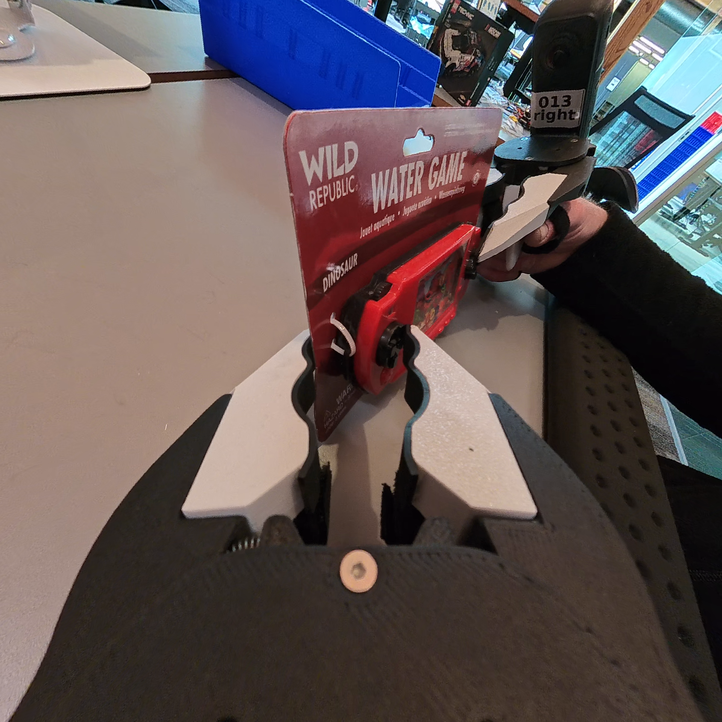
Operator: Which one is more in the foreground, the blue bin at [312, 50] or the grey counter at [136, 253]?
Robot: The grey counter.
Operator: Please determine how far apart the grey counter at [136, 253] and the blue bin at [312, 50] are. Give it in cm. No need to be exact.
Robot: ~35 cm.
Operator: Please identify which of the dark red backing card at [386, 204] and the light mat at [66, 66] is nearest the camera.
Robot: The dark red backing card.
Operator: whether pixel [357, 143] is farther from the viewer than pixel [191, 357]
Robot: No.
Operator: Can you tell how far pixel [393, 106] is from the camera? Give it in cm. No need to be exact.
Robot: ~37 cm.
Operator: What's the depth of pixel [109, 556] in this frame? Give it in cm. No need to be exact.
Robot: ~5 cm.
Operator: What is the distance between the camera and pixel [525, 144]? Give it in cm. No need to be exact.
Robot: ~27 cm.
